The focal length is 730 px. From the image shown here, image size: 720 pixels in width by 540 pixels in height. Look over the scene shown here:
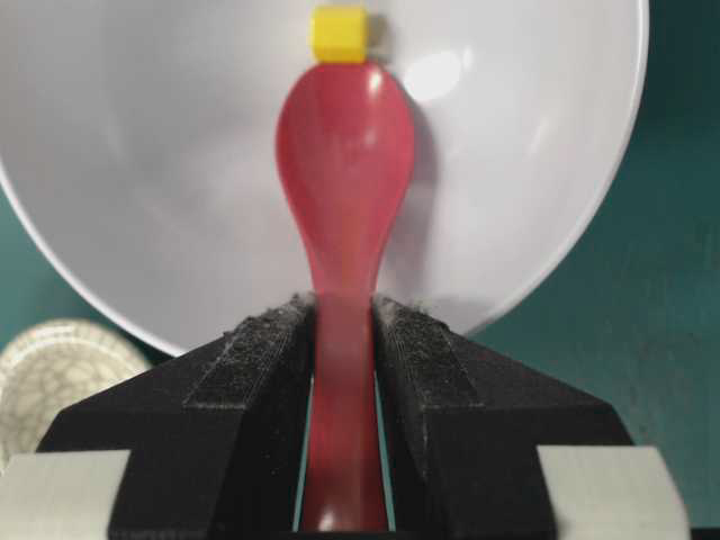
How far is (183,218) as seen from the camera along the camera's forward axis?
0.211 m

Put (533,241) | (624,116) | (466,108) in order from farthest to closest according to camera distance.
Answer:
1. (466,108)
2. (533,241)
3. (624,116)

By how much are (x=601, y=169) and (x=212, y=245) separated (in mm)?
109

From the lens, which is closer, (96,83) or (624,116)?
(624,116)

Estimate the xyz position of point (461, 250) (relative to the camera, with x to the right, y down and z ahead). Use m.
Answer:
(0.028, -0.008, 0.193)

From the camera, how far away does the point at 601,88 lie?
15.9 cm

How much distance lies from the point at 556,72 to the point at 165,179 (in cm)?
11.1

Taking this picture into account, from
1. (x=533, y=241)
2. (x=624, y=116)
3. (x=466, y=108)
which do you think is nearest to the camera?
(x=624, y=116)

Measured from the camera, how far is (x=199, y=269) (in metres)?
0.203

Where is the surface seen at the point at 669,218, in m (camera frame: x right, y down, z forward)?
(0.097, -0.019, 0.225)

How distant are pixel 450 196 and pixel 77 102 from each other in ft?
0.341

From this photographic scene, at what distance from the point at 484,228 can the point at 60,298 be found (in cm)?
15.5

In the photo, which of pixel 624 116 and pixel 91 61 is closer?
pixel 624 116

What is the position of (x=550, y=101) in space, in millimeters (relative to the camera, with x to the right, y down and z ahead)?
(48, -44, 180)

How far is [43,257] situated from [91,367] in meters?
0.043

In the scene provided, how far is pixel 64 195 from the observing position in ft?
0.613

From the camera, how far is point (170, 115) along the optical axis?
21.6 centimetres

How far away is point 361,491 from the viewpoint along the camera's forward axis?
0.489ft

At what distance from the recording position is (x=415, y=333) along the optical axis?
125 mm

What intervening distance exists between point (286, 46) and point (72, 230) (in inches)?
3.26

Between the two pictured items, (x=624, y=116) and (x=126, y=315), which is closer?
(x=624, y=116)

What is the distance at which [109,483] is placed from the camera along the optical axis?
0.075 metres

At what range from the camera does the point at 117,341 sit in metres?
0.252
